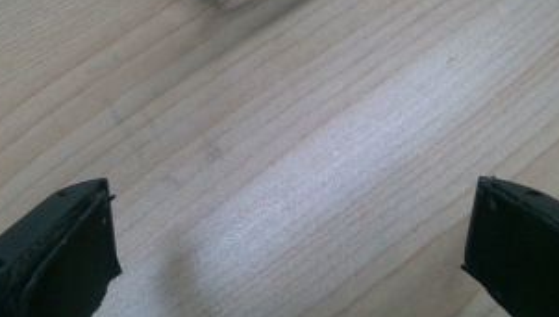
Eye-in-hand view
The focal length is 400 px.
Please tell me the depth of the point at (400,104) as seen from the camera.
0.139 m
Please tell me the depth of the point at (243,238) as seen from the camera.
0.124 m
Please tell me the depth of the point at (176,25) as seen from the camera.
0.151 m
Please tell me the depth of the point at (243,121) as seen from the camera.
0.137 m
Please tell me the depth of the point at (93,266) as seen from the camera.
0.079 m
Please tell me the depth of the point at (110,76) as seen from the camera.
0.144 m
